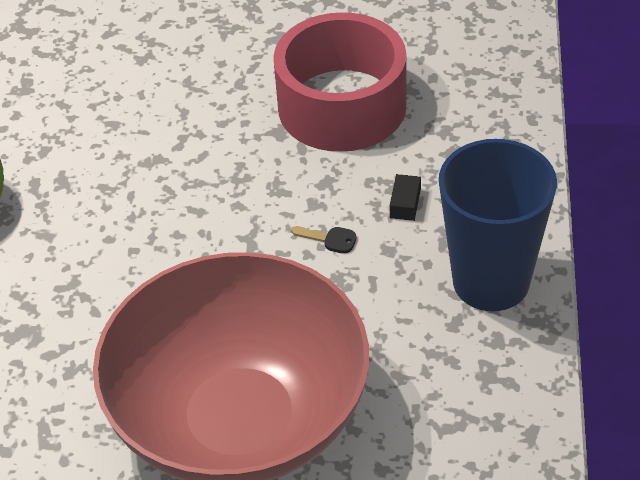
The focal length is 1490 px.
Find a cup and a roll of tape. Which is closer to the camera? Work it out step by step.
Cup: at (495, 193), depth ≈ 92.8 cm
Roll of tape: at (339, 53), depth ≈ 107.7 cm
Comparison: 92.8 < 107.7
Closer: cup
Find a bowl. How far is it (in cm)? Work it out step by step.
Position in the image: (231, 367)
Opposite edges: (93, 366), (368, 366)
Apparent span = 368 − 93 = 275 px
Real span ≈ 15.7 cm
Distance = focal length × real span ÷ apparent span = 1490 × 15.7 ÷ 275 = 85.1 cm
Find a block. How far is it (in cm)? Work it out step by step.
Position in the image: (405, 197)
Opposite edges: (401, 218), (409, 175)
Apparent span = √((409 − 401)² + (218 − 175)²) = 44 px
Real span ≈ 3.1 cm
Distance = focal length × real span ÷ apparent span = 1490 × 3.1 ÷ 44 = 105.0 cm
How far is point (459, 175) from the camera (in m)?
0.908
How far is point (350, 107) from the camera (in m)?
1.003
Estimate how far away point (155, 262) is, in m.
0.974
